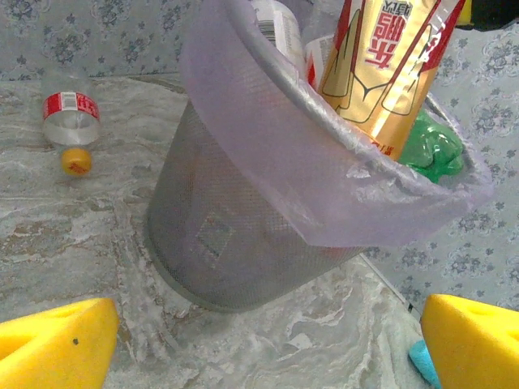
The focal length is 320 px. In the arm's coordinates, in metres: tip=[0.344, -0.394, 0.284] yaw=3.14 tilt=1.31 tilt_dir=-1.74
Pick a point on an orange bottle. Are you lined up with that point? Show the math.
Orange bottle: at (381, 72)
Where the gripper would land if lowered vertically: below the picture
Offset right in the picture ≈ 0.051 m
Offset up in the picture ≈ 0.142 m
Picture right, in the arm's axes = (cos(yaw), sin(yaw)) = (cos(3.14), sin(3.14)) = (-1.000, 0.002)
Picture up, in the arm's axes = (-sin(yaw), cos(yaw)) = (-0.002, -1.000)
Move = offset right * picture right + offset up * picture up = 0.051 * (-1.000, 0.002) + 0.142 * (-0.002, -1.000) = (-0.051, -0.142) m
Target = tip + move = (0.344, -0.394) + (-0.051, -0.142) = (0.293, -0.536) m
Length of the move = sqrt((-0.051)^2 + (-0.142)^2) = 0.151 m
Lined up (within 0.02 m)? 0.151 >= 0.02, so no
